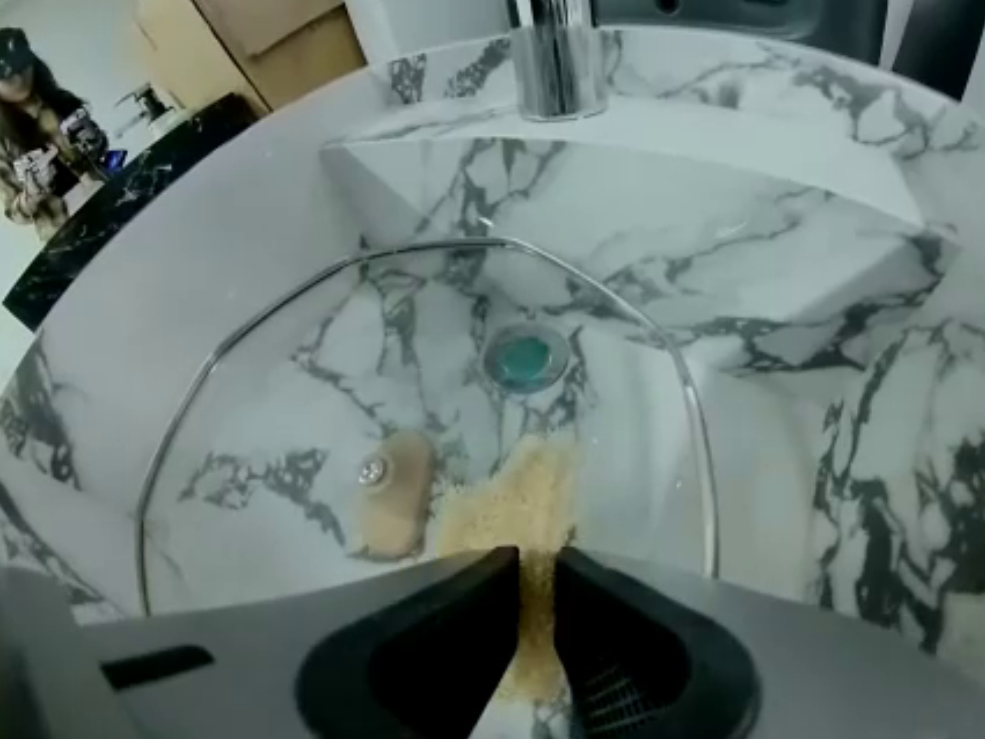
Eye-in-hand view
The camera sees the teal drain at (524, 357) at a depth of 23.8 cm.
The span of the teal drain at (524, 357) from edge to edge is 5.8 cm.
